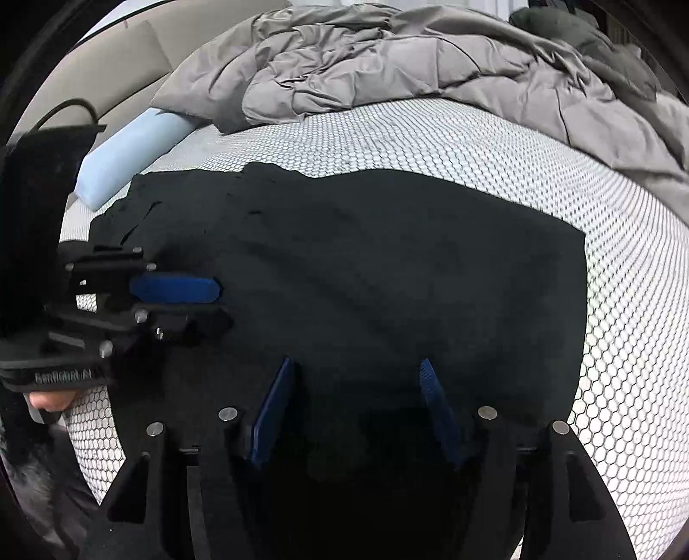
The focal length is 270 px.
The camera's distance to the spot at <513, 212> is greater than its distance to the spot at <389, 375> by 2.7 centimetres.
